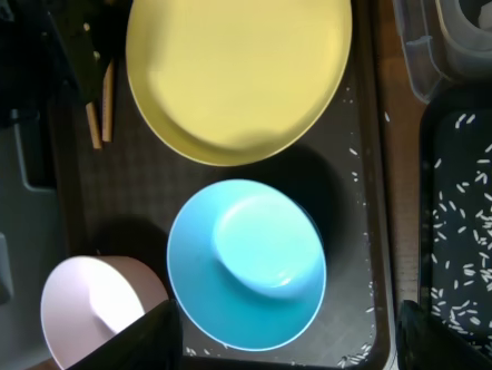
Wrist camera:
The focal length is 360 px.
<question>If the robot shifts sideways to the camera's right, does it go away from or toward the white bowl at 104,290?
A. away from
B. toward</question>
<answer>A</answer>
<question>Because of the black tray at 128,183, which side of the frame is the risky lane, right or left?
A. right
B. left</question>
<answer>B</answer>
